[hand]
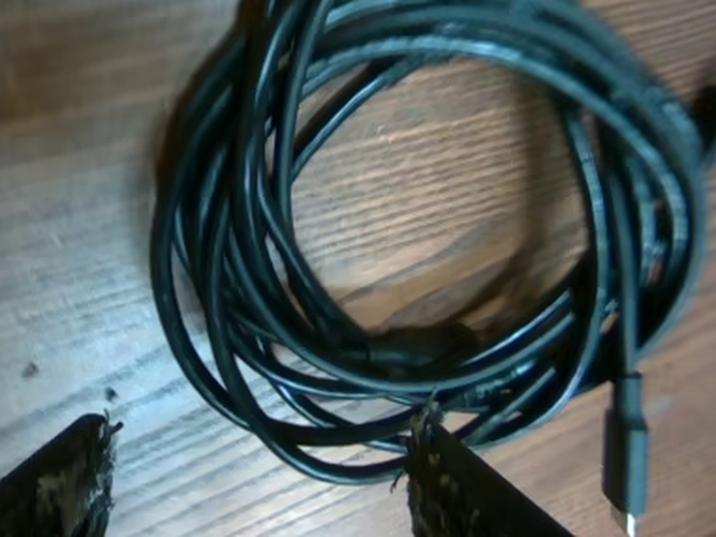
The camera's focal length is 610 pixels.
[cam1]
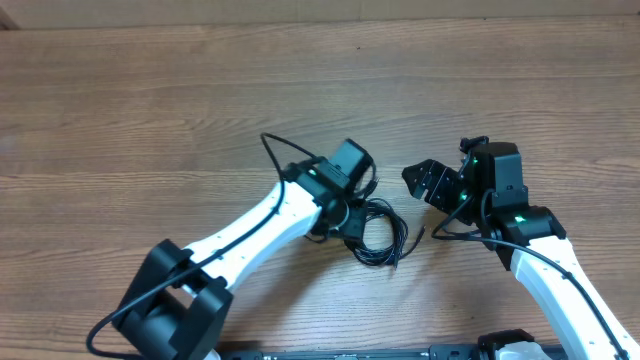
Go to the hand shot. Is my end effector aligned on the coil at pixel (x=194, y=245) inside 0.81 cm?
no
